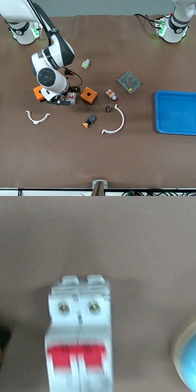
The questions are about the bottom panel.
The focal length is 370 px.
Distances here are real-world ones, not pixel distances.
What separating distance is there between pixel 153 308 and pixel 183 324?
0.96 inches

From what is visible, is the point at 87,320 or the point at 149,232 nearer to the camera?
the point at 87,320

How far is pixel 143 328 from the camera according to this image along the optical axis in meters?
0.26

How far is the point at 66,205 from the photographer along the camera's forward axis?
0.784ft

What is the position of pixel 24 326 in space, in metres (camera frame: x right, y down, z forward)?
(-0.053, 0.024, 0.266)

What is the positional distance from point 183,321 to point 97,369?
0.09 metres

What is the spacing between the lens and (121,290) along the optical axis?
25.5 centimetres

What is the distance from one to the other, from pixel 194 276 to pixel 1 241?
0.13 meters

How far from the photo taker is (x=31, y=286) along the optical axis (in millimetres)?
257

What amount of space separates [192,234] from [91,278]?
72mm

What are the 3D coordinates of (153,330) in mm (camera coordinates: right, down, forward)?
(40, 26, 263)

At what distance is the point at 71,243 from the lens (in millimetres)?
246

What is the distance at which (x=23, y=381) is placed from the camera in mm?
280

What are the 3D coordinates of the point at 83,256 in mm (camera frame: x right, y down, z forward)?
(-10, -25, 249)

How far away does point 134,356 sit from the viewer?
0.886 ft

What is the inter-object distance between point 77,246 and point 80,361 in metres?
0.08

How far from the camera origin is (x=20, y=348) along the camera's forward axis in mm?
272

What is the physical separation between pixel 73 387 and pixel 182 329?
0.10 m

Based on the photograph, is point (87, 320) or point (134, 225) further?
point (134, 225)

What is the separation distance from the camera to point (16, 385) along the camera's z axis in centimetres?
28.1
